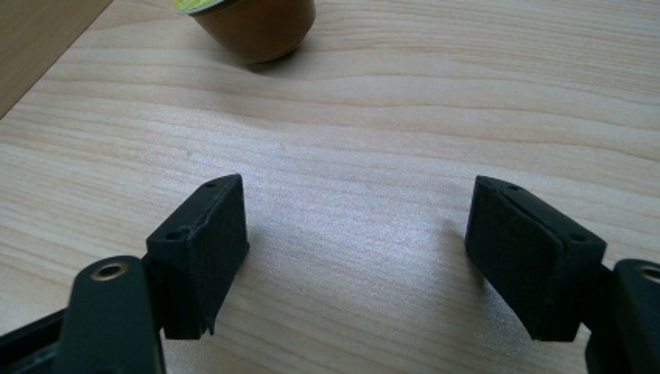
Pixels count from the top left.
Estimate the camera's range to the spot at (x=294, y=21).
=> 12.4 cm
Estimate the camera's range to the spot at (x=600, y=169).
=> 11.7 cm
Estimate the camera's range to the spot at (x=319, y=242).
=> 10.5 cm
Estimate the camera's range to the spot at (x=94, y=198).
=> 11.2 cm
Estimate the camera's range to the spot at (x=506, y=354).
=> 9.0 cm
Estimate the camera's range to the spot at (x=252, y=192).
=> 11.3 cm
